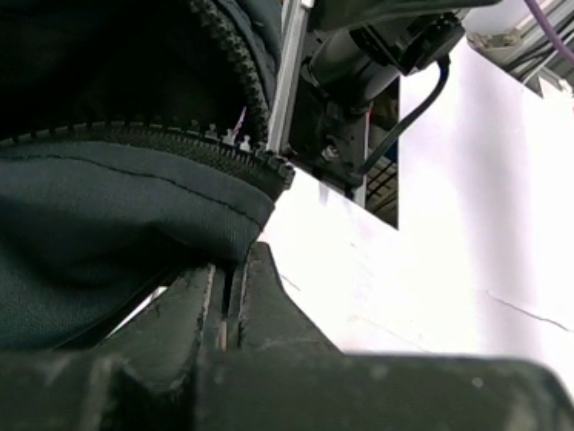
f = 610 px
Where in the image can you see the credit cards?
no credit cards visible

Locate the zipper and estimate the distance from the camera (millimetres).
(150, 137), 115 millimeters

